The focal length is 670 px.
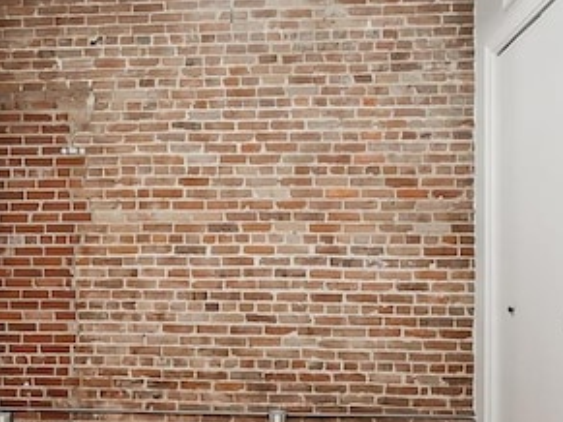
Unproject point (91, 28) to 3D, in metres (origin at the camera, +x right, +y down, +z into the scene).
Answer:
(-1.09, -1.04, 3.88)

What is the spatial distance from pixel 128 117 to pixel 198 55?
0.52 meters

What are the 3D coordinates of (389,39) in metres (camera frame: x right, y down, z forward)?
(0.58, -0.93, 3.80)

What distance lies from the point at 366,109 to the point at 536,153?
1093 mm

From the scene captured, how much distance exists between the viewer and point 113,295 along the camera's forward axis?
3.76m

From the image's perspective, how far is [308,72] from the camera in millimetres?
3798

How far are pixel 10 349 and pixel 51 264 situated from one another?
0.56 metres

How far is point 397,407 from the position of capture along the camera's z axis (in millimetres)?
3664

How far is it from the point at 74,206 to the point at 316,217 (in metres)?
1.38

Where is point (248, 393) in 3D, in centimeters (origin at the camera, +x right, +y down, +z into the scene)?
(-19, 103, 369)

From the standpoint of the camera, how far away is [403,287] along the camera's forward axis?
3.70 meters

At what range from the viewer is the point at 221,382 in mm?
3701

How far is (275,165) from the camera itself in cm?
376

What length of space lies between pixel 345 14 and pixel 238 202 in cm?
118

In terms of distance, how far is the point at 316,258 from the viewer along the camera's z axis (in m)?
3.72

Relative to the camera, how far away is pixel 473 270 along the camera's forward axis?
3702mm

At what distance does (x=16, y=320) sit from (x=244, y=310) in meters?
1.34

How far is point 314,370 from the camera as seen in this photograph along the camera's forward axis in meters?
3.69
